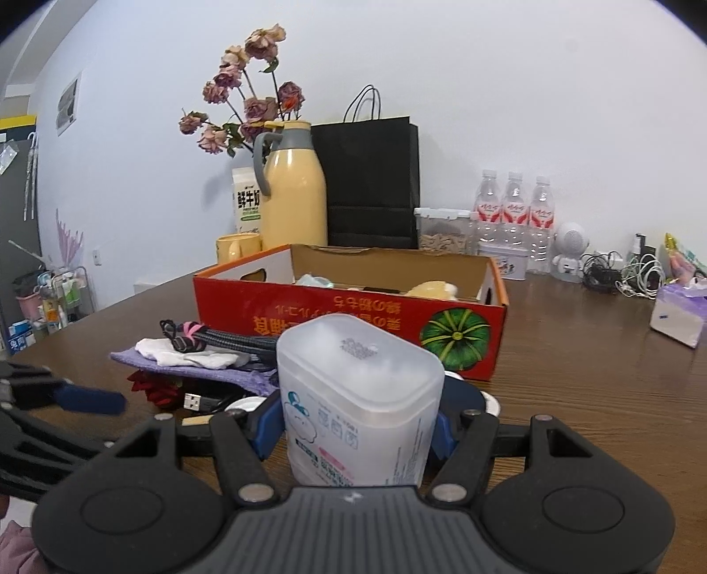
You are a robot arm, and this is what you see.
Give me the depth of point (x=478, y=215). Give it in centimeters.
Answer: About 65.1 cm.
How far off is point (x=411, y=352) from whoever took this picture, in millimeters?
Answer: About 109 mm.
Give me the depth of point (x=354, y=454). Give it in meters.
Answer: About 0.097 m.
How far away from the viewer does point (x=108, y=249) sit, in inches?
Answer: About 49.4 in.
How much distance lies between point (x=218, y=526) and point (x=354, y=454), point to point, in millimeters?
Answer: About 58 mm.
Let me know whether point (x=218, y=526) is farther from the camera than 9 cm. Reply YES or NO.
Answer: NO.
